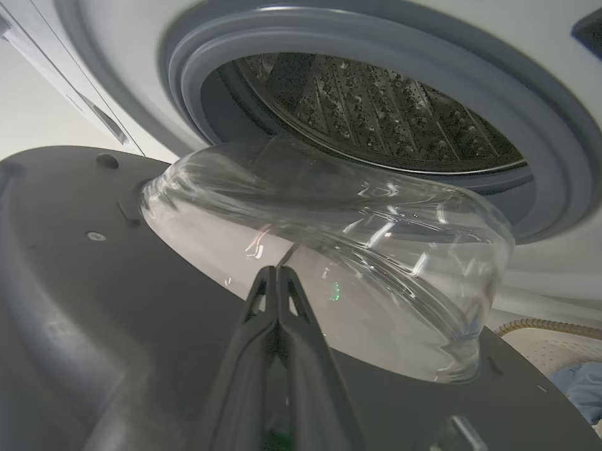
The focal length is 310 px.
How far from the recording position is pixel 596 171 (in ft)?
0.49

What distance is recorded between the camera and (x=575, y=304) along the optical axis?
14.31 inches

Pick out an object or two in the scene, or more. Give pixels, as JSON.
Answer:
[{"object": "gasket", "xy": [494, 94]}, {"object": "steel drum", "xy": [369, 113]}, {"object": "glass bowl", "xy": [343, 250]}]

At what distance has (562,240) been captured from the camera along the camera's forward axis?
247mm

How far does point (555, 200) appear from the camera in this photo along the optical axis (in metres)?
0.19

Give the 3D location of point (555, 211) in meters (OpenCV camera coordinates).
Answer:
(0.158, -0.009, 0.205)

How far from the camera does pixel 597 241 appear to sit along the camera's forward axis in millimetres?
224

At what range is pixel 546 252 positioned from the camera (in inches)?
11.12

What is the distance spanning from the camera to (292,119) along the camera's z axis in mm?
425

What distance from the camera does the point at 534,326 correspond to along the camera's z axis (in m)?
0.42

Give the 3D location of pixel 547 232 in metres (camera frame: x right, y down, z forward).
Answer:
(0.177, 0.005, 0.239)
